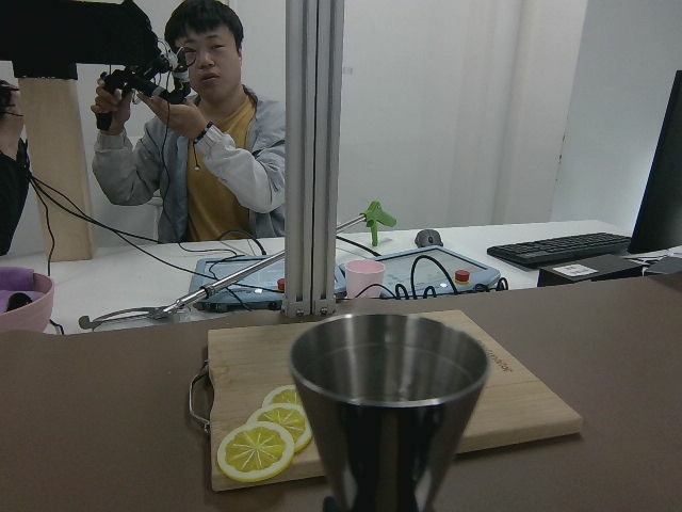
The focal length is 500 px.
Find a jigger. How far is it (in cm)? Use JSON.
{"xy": [389, 384], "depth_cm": 18.0}
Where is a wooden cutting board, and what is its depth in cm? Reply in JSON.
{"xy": [519, 410], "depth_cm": 45.9}
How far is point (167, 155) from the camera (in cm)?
131.0
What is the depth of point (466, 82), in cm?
268.8
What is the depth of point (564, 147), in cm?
223.3
